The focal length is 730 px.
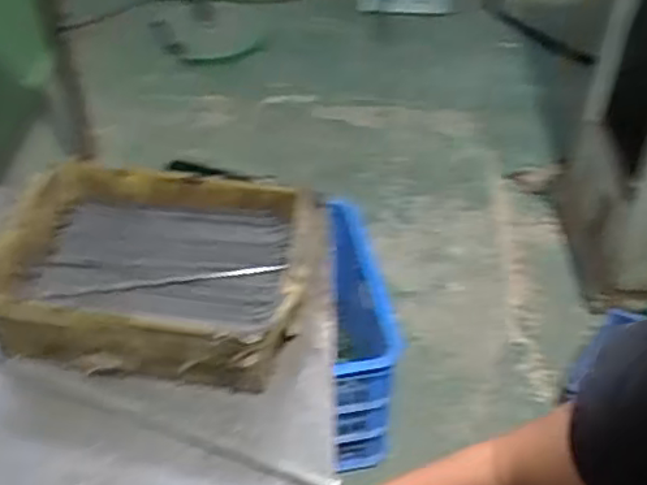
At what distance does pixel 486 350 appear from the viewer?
147.8 centimetres

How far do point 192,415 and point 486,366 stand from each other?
1.001 meters

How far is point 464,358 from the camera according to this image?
1461 millimetres

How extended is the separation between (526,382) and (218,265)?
0.976 m

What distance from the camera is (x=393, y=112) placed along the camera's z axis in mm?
2125

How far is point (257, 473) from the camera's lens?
52.1 cm

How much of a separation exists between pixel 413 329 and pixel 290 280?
959 mm

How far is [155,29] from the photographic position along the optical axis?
2.451m

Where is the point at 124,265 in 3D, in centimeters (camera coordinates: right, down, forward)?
(-16.7, 2.0, 61.3)

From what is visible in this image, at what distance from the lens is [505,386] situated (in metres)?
1.416

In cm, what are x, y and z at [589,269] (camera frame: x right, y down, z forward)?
(54.2, 5.6, 147.8)

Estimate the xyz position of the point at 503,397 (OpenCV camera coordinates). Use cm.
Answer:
(34.7, 29.9, 140.2)

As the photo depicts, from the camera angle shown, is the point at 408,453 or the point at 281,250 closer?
the point at 281,250

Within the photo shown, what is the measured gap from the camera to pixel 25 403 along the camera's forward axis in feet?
1.823

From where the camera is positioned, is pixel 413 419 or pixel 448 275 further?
pixel 448 275

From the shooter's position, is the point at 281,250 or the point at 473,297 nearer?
the point at 281,250

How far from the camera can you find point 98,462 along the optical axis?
1.717 feet

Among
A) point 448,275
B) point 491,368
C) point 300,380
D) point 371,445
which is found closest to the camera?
point 300,380

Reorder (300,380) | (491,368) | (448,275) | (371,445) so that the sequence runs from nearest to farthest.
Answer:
(300,380) → (371,445) → (491,368) → (448,275)

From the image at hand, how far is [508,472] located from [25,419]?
1.166 ft

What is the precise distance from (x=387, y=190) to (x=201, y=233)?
1196 millimetres

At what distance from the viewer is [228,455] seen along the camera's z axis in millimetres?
529

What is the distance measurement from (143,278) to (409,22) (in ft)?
6.969
